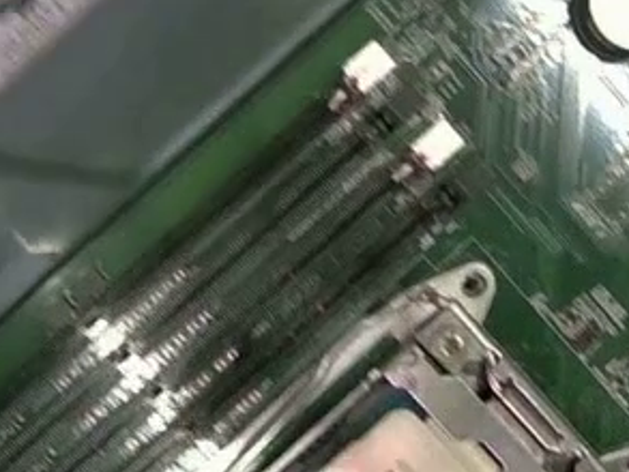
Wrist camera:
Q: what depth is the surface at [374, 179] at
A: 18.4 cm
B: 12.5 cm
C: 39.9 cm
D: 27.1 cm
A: A
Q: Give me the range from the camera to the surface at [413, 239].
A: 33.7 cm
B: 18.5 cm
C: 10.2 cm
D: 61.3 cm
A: B
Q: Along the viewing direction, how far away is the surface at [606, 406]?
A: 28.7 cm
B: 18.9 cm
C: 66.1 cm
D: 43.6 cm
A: B
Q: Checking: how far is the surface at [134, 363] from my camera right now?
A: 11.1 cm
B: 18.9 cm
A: B
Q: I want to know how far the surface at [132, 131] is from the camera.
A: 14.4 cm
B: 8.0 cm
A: A
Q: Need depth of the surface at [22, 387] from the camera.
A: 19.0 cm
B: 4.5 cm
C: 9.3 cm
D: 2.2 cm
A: A
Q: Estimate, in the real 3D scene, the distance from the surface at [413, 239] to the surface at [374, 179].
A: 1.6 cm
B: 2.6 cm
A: A
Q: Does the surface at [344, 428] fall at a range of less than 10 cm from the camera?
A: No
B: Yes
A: A
